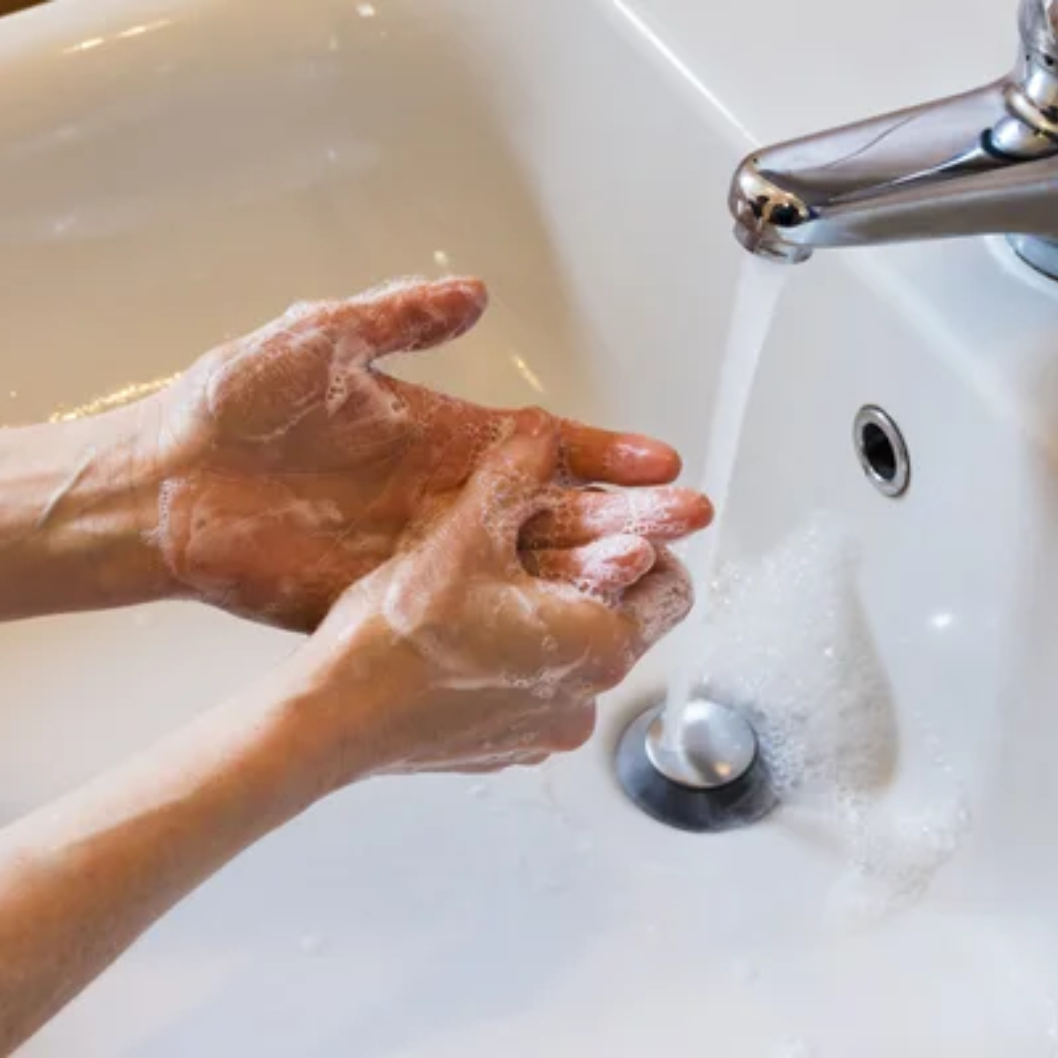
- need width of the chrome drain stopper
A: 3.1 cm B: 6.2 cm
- B
